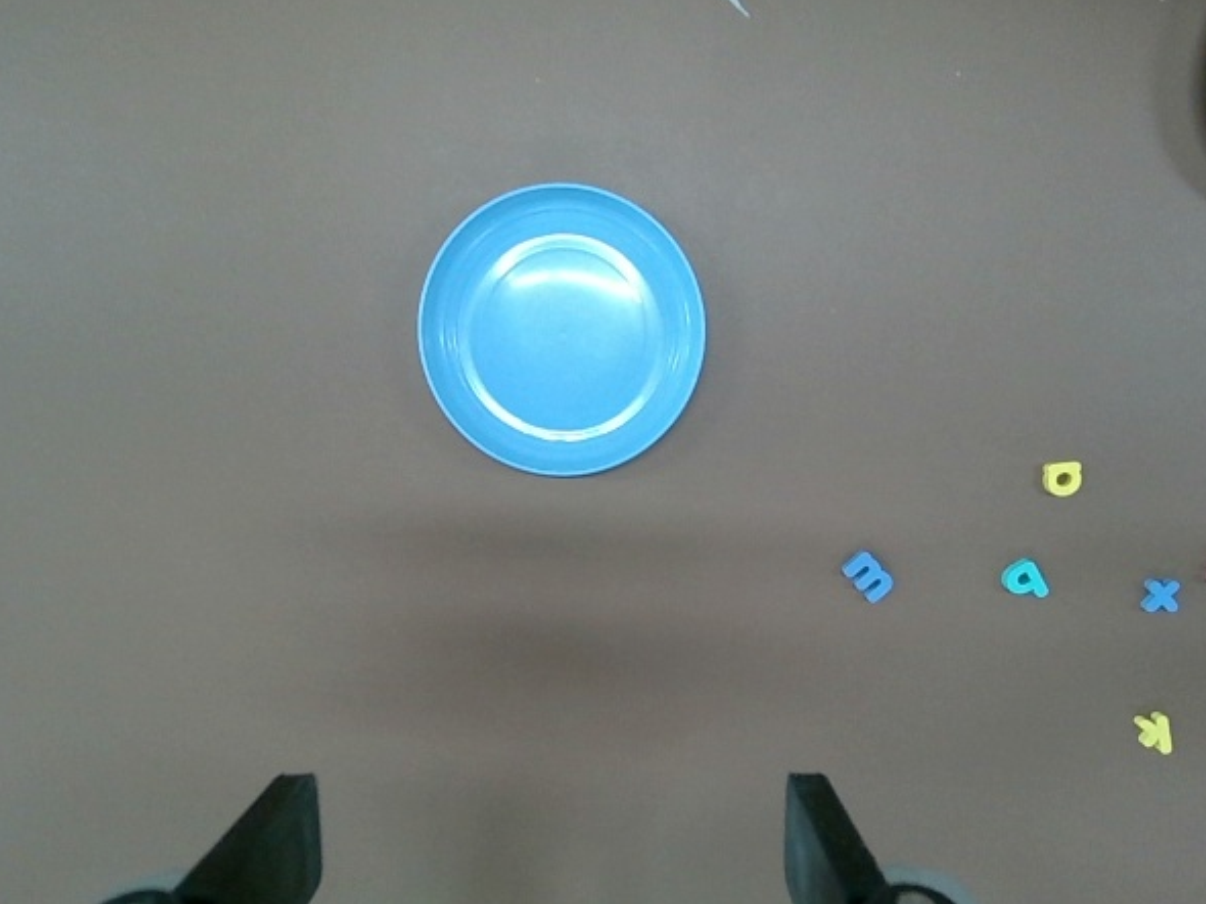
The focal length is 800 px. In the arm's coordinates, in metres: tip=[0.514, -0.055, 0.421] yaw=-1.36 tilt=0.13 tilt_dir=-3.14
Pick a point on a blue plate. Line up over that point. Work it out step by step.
Blue plate: pixel (561, 318)
Spot straight below the gripper: (605, 457)
Gap right in the image ~ -0.030 m
Gap up in the image ~ 0.097 m
Image right, in the arm's axes = (cos(yaw), sin(yaw)) = (cos(-1.36), sin(-1.36)) = (0.209, -0.978)
Image up, in the arm's axes = (-sin(yaw), cos(yaw)) = (0.978, 0.209)
Move = gap right * image right + gap up * image up = -0.030 * (0.209, -0.978) + 0.097 * (0.978, 0.209) = (0.089, 0.050) m
Goal = tip + move = (0.514, -0.055) + (0.089, 0.050) = (0.603, -0.005) m
Length of the move = sqrt(0.089**2 + 0.050**2) = 0.102 m
Lined up to begin with (within 0.02 m)? 0.102 >= 0.02, so no
